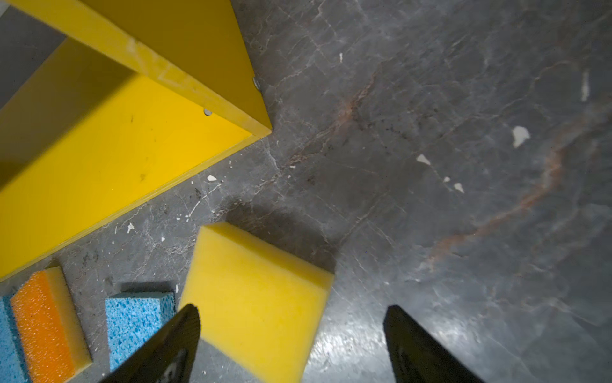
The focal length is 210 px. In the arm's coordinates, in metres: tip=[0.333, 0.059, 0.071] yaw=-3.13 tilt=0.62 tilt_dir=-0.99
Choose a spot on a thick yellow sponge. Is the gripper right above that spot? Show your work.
Thick yellow sponge: at (255, 298)
Going straight down, the gripper lands at: (311, 285)
Offset right in the image: about -0.036 m
Offset up in the image: about -0.012 m
Image right, in the arm's axes = (cos(yaw), sin(yaw)) = (cos(-3.13), sin(-3.13)) = (-1.000, -0.012)
Image up, in the arm's axes = (-sin(yaw), cos(yaw)) = (0.012, -1.000)
Move = offset right * image right + offset up * image up = -0.036 * (-1.000, -0.012) + (-0.012) * (0.012, -1.000) = (0.036, 0.012) m
Goal = tip + move = (0.333, 0.059) + (0.036, 0.012) = (0.369, 0.071) m
Distance to move = sqrt(0.036^2 + 0.012^2) = 0.038 m
Lined up (within 0.02 m)? 0.038 >= 0.02, so no
